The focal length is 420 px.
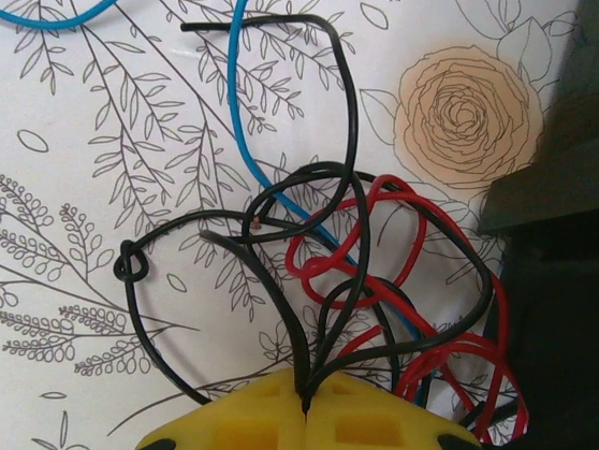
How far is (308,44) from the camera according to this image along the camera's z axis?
10.8 centimetres

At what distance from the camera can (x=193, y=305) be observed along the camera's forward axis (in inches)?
3.81

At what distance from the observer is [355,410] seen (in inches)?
2.80

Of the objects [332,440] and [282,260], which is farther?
[282,260]

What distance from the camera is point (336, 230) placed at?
0.336ft

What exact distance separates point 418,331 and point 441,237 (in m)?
0.024

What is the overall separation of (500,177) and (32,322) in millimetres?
119

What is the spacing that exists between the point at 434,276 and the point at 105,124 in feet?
0.288

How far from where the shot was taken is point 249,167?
102 millimetres

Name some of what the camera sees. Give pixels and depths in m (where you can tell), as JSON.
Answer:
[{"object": "flower-printed white tabletop", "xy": [58, 194], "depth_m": 0.097}, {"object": "small knot", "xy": [131, 265], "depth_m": 0.096}, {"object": "thin blue wire", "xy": [235, 109]}]

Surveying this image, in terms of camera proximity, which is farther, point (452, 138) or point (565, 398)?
point (452, 138)

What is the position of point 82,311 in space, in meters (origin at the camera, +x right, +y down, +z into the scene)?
(-0.050, 0.020, 0.094)

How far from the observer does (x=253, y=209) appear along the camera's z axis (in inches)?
3.88

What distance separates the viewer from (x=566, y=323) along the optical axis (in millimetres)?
79

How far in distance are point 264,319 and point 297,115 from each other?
0.051 meters

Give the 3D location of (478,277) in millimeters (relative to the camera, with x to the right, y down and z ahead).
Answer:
(45, 13, 104)

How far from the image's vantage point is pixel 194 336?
3.77 inches
